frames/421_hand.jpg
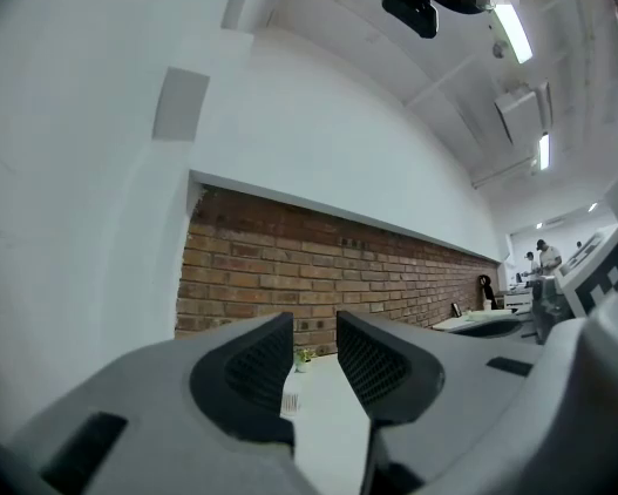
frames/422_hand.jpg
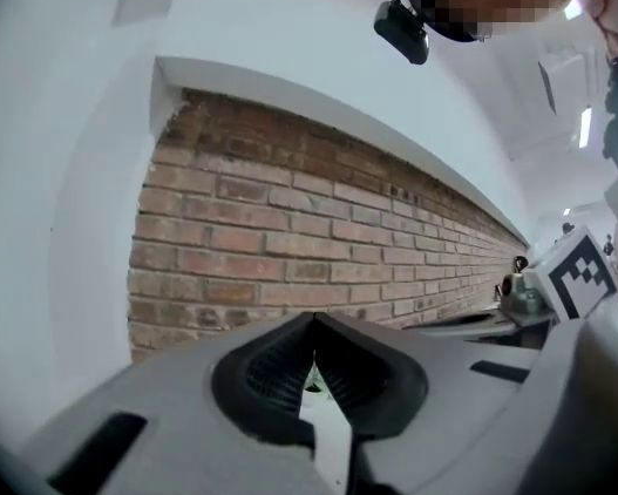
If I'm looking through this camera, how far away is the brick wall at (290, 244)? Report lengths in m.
0.425

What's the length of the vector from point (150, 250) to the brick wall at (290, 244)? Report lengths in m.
0.313

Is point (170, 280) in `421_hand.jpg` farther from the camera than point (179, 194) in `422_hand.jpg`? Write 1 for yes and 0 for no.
1

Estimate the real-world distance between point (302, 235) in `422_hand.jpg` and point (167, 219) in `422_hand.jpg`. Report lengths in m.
0.312

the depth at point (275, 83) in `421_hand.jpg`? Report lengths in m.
0.726

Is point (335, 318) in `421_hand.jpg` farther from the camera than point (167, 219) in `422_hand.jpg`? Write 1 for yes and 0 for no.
1

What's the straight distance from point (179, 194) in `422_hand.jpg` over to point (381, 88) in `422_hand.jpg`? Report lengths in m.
0.627

